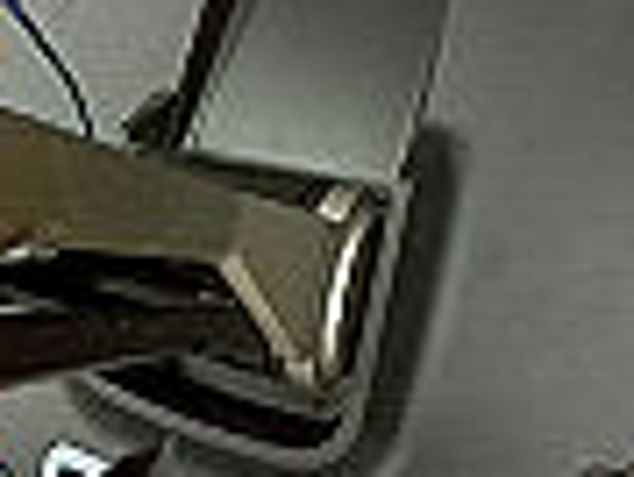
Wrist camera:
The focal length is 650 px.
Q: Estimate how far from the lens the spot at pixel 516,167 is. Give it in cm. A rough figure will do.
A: 40 cm.
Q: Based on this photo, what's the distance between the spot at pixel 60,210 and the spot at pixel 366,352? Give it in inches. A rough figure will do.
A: 9 in.
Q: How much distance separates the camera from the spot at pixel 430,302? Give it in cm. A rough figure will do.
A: 39 cm.
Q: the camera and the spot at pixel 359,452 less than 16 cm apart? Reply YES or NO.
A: NO.
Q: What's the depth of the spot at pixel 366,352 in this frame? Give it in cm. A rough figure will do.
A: 37 cm.
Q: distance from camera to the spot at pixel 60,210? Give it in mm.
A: 171 mm.
